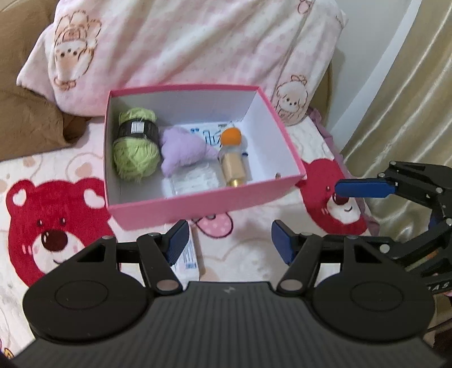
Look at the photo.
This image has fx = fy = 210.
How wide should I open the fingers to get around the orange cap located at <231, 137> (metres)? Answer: 0.039 m
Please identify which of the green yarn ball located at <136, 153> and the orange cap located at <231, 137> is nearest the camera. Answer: the green yarn ball
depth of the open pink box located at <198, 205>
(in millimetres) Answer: 279 mm
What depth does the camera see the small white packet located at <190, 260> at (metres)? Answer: 0.279 m
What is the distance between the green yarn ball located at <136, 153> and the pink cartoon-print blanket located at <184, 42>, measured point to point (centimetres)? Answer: 20.6 cm
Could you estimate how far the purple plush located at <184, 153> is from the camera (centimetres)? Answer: 31.5 cm
